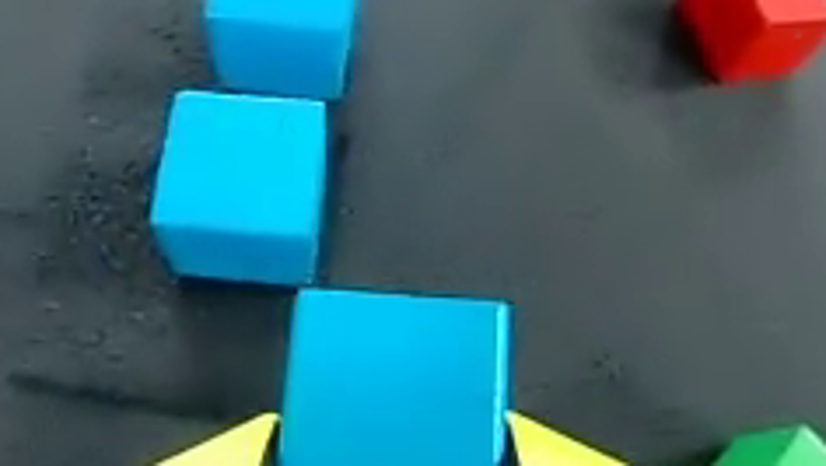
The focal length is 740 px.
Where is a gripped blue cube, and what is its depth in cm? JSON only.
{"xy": [397, 376], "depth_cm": 9.6}
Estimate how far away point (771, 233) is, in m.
0.172
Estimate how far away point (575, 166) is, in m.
0.177
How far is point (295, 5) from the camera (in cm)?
15.6
